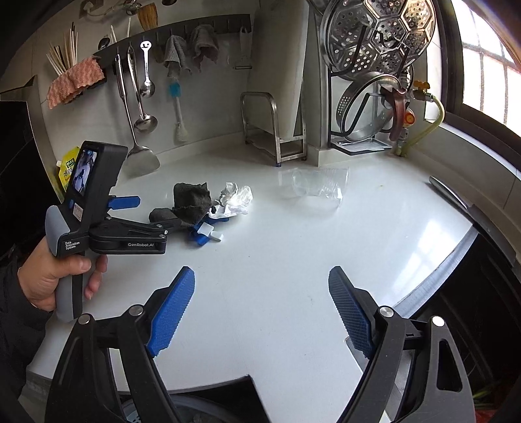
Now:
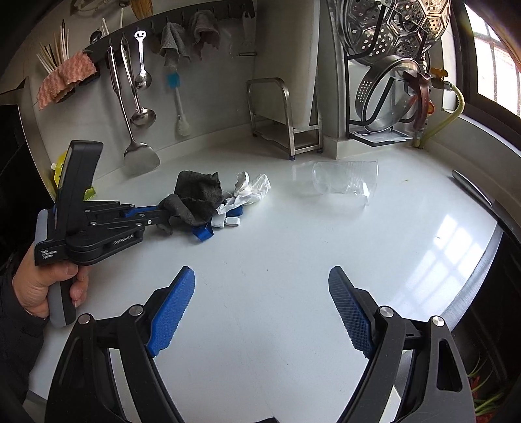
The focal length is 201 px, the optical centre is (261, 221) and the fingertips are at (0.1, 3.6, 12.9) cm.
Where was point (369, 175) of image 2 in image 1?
[342, 181]
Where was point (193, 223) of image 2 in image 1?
[187, 227]
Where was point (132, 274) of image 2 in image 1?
[128, 276]
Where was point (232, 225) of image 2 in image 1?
[221, 229]
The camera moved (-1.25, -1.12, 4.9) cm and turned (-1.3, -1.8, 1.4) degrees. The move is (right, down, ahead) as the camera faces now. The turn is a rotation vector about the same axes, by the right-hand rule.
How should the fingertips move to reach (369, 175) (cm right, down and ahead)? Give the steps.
Same point in image 1: (342, 181)
Lens distortion: too large to triangulate
Depth ≈ 23.0 cm
Right of the camera ≈ 14.1 cm
Down from the camera ≈ -6.0 cm
Offset = (right, down, depth) - fingertips = (14.1, -6.0, 23.0) - (0.1, 3.6, 12.9) = (14.0, -9.6, 10.1) cm
Between the fingers? no
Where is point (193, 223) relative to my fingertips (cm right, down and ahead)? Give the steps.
Same point in image 1: (187, 227)
Lens distortion: small
Without the rotation = (187, 227) rotated by (1.3, 1.8, -1.4) degrees = (194, 224)
Parallax in x = 194 - 193 = 1 px, too small to triangulate
Depth ≈ 23.8 cm
Right of the camera ≈ -8.5 cm
Down from the camera ≈ 0.2 cm
Offset = (right, down, depth) - fingertips = (-8.5, 0.2, 23.8) - (0.1, 3.6, 12.9) = (-8.6, -3.4, 10.9) cm
Between the fingers? no
